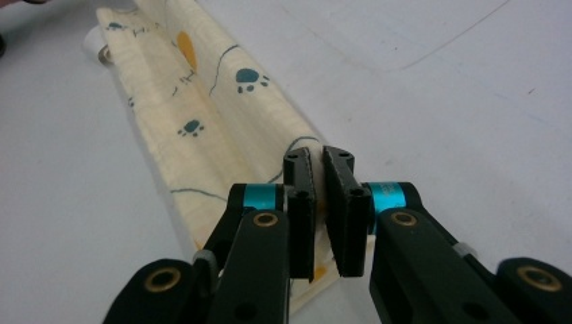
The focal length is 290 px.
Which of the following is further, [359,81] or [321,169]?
[359,81]

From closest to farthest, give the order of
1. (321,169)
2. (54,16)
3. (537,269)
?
1. (537,269)
2. (321,169)
3. (54,16)

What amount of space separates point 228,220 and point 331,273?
0.067 m

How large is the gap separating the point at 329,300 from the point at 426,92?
12.3 cm

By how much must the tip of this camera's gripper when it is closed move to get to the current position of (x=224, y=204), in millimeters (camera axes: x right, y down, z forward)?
(-41, 16, 43)

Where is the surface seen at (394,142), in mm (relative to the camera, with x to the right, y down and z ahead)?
(58, -10, 155)

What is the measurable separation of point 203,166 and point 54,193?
0.108 m

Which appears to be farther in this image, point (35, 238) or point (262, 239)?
point (35, 238)

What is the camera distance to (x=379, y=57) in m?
0.187

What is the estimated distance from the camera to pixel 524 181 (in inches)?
5.14

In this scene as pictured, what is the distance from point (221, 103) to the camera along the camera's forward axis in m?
0.174

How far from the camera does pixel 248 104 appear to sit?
0.147m

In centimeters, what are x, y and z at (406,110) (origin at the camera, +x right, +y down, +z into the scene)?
(6.8, -2.9, 16.3)

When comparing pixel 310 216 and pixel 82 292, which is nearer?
pixel 310 216

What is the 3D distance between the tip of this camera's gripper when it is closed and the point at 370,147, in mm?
59

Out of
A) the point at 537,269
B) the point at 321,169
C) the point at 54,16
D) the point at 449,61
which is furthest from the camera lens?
the point at 54,16

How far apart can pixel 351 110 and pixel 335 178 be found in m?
0.096

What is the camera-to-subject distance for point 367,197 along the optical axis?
74mm

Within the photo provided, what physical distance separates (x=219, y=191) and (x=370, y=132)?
0.089 m

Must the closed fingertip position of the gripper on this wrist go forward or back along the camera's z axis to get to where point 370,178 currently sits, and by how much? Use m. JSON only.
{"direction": "forward", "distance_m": 0.035}

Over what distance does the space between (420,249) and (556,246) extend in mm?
100

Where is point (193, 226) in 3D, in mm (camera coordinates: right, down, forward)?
(-47, 33, 148)

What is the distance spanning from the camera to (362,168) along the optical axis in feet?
0.497

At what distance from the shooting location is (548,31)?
0.168 m

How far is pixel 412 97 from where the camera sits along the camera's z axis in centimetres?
16.6

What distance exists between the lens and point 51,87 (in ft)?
0.847

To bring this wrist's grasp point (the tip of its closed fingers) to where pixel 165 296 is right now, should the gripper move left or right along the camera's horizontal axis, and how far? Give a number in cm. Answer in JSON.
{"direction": "left", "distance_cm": 3.0}
